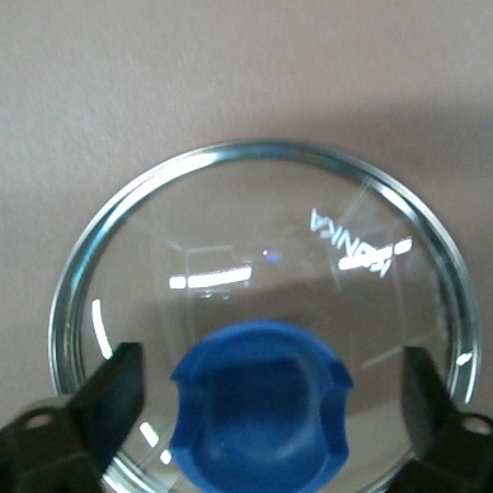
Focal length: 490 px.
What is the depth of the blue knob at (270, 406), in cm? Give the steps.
Physical size: about 5.3 cm
Opposite edges: (178, 406), (346, 406)
Size in the image = 346 - 178 = 168 px
Depth = focal length * physical size / size in the image = 490 * 5.3 / 168 = 15.5 cm
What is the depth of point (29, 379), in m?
0.20
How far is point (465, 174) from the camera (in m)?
0.20
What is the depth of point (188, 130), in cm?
19.5
